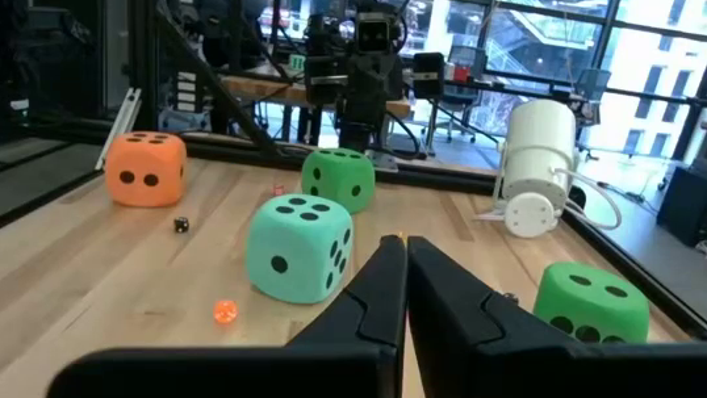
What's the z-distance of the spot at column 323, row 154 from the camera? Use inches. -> I'd say 24.0 in.
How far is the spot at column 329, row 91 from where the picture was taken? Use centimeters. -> 57.8 cm, roughly.
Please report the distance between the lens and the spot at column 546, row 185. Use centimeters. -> I'd say 58.9 cm.
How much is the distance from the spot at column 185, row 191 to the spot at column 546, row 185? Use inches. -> Roughly 20.0 in in a straight line.
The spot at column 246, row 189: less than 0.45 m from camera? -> no
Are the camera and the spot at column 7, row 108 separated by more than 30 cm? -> yes
